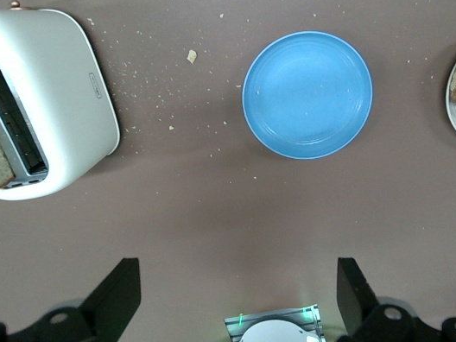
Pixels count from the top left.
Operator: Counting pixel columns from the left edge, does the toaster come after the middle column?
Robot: No.
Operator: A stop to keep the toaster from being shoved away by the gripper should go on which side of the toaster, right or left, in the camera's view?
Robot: Left.
